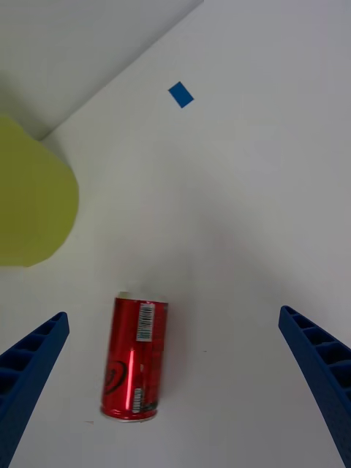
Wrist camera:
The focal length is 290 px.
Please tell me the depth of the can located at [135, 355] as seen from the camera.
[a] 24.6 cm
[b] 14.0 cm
a
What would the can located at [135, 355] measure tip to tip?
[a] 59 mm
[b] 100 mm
b
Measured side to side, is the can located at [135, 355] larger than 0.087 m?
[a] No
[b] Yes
a
